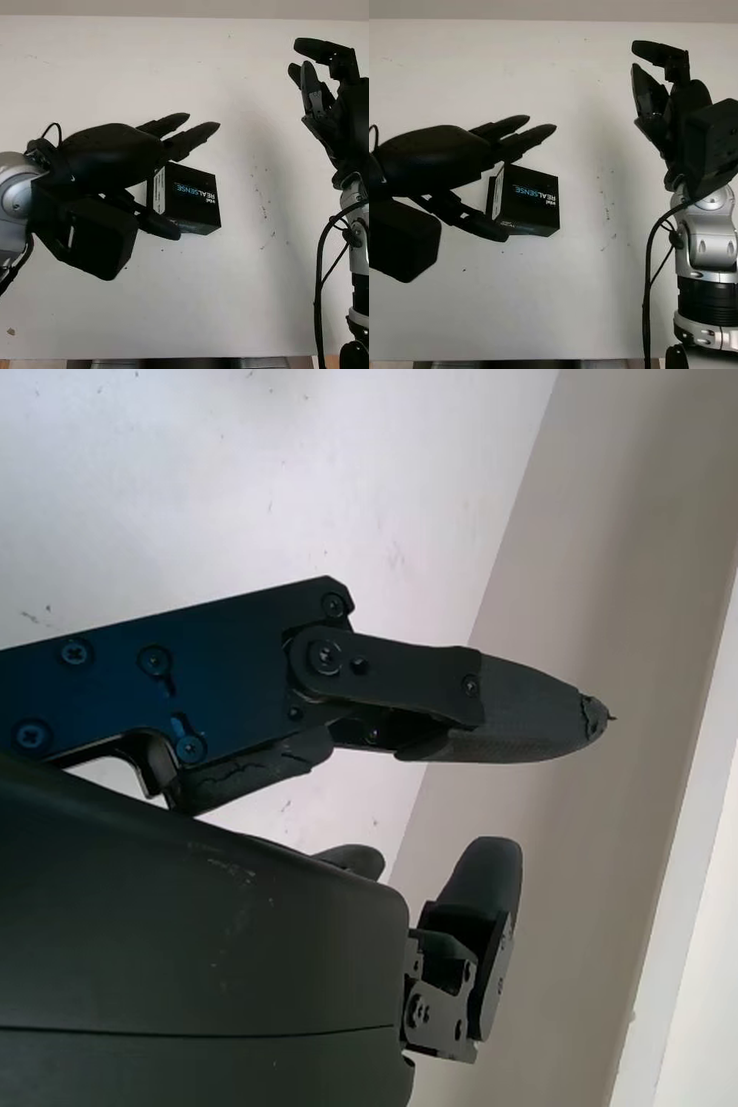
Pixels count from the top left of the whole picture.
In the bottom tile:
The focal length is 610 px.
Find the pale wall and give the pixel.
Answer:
(587, 679)

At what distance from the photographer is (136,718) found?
0.07 meters

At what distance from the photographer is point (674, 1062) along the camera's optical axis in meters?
0.54

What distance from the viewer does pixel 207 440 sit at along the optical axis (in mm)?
261

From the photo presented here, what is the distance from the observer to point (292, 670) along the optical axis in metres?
0.09

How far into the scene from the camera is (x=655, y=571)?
0.60 m

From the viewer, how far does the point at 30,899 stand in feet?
0.17

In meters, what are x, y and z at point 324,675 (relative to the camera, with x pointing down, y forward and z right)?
(-0.009, 0.087, -0.007)

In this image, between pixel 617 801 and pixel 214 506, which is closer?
pixel 214 506

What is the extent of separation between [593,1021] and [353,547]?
0.40 meters

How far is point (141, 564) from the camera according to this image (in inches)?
9.62

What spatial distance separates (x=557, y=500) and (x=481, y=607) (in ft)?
0.47

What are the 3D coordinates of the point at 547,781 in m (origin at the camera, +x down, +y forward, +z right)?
(0.040, 0.554, 0.163)

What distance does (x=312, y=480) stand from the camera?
32.8 centimetres

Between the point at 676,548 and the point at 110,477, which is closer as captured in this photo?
the point at 110,477

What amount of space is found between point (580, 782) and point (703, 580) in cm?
24.3

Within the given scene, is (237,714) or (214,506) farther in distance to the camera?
(214,506)

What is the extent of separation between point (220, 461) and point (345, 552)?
0.11 m
